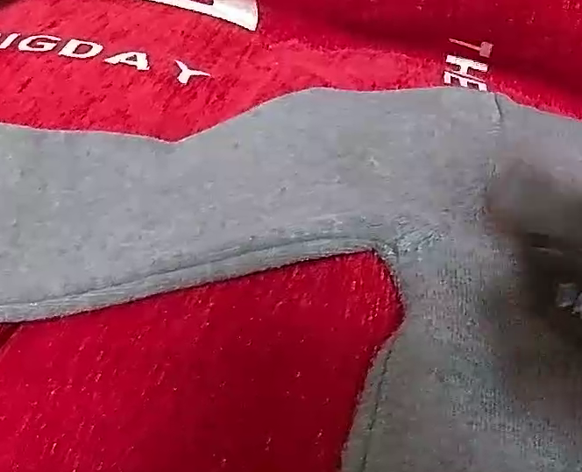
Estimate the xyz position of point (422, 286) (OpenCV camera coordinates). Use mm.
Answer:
(46, 17, 187)

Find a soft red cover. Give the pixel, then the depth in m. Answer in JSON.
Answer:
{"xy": [194, 460], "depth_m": 0.152}

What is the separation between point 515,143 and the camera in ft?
0.96

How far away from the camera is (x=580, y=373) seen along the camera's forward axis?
0.17 metres

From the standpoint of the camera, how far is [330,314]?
192 millimetres

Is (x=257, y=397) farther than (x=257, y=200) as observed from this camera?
No

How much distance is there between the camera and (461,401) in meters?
0.16

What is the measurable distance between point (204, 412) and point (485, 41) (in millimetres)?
337

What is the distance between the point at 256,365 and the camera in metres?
0.18

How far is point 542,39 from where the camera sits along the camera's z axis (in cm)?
34.2

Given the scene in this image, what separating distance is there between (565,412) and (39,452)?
18.0cm

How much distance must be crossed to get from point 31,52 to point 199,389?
0.30m

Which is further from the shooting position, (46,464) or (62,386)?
(62,386)

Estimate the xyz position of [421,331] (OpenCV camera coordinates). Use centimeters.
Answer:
(4.2, 3.0, 17.0)

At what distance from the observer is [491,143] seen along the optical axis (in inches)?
11.26

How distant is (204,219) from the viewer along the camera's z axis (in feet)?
0.72

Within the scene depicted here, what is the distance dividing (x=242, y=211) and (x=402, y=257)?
0.219ft

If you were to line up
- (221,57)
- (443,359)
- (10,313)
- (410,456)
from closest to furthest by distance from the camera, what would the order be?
(410,456), (443,359), (10,313), (221,57)
